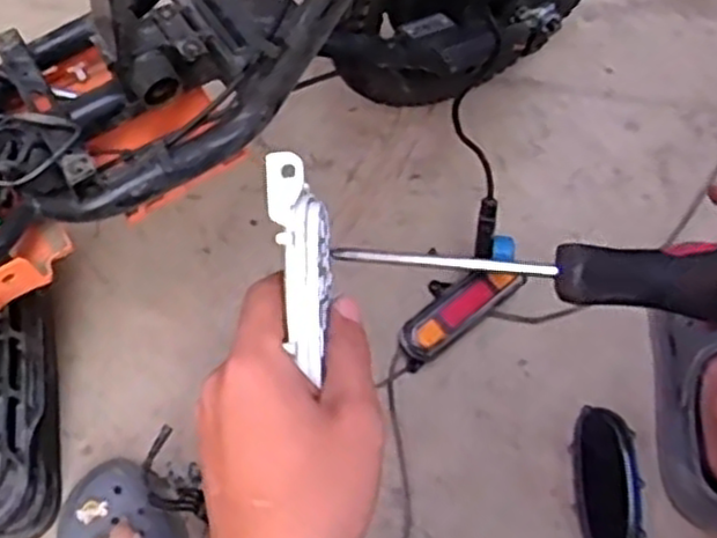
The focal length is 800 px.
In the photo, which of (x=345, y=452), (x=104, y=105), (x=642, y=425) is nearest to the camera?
(x=345, y=452)

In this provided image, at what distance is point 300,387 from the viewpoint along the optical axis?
32.2cm

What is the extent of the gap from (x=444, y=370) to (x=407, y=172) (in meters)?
0.25

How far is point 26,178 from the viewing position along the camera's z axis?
0.60 metres

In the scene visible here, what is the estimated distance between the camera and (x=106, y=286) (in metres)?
0.91

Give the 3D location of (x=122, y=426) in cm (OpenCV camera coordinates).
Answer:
(-25.1, 16.1, 84.7)

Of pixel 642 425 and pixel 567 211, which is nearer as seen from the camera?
pixel 642 425

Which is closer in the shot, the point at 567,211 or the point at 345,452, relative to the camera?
the point at 345,452

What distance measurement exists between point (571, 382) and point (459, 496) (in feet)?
0.54

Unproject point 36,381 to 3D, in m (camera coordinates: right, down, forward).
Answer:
(-0.310, 0.106, 0.755)

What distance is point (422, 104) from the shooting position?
100.5 centimetres

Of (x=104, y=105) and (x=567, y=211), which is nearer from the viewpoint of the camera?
(x=104, y=105)

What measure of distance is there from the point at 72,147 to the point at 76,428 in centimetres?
35.0

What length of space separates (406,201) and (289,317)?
650mm

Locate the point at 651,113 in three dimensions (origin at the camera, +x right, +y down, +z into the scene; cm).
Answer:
(36.4, -20.2, 105.4)

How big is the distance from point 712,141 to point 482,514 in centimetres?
54.5

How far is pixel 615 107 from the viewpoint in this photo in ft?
3.45

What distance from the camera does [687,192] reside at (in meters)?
1.00

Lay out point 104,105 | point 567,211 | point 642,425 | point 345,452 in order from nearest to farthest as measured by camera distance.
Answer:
point 345,452, point 104,105, point 642,425, point 567,211

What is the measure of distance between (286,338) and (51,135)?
39.0 centimetres

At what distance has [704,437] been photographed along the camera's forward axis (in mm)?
828

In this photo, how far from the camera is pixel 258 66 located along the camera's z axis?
624mm

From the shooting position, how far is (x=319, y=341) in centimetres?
34.6
